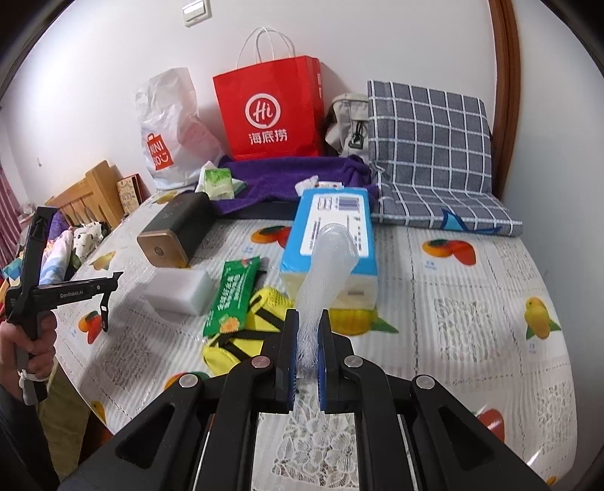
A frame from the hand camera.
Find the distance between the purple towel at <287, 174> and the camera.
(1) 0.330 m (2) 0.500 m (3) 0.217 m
(2) 0.500 m
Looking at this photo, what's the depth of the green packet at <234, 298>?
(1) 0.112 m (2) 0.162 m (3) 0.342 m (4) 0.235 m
(4) 0.235 m
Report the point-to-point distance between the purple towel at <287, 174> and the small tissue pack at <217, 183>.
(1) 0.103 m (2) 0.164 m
(2) 0.164 m
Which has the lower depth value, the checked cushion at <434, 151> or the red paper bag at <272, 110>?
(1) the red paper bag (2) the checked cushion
(2) the checked cushion
